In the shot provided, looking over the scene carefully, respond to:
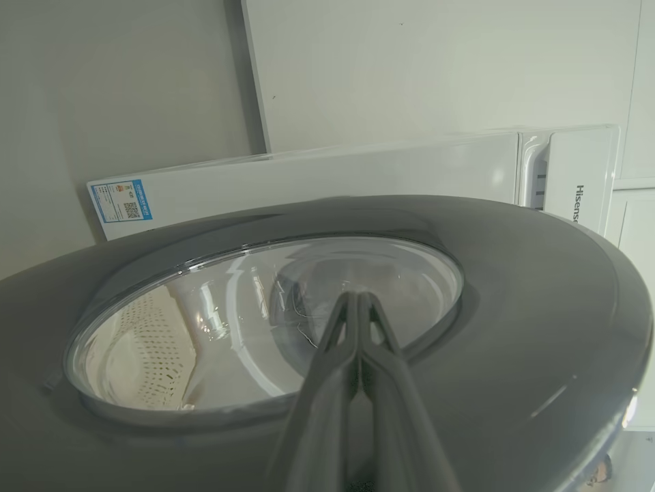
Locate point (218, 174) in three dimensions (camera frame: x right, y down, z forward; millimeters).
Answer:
(-159, -104, 511)

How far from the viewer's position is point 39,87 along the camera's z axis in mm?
511

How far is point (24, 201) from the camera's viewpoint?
0.481 metres

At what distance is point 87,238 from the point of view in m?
0.562

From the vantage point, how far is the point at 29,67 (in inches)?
19.66

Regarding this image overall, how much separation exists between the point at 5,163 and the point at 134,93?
28.2cm

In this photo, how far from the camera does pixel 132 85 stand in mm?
668

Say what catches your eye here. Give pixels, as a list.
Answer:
- swung-out washing machine door (527, 307)

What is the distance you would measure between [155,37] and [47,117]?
1.099ft

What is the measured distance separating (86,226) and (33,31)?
0.997ft

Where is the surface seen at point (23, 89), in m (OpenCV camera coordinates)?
(-0.436, -0.225, 0.492)

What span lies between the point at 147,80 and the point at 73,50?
148 millimetres

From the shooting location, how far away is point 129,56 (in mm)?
667

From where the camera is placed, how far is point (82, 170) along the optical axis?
0.565 m

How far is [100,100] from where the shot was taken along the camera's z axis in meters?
0.604
